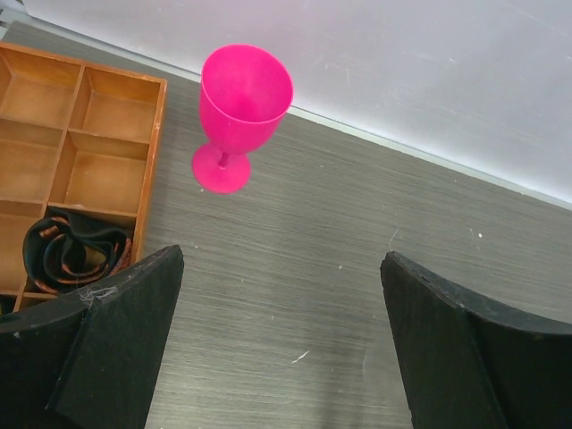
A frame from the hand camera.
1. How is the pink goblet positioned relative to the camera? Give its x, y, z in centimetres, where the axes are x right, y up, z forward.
-4.0, 13.3, 35.9
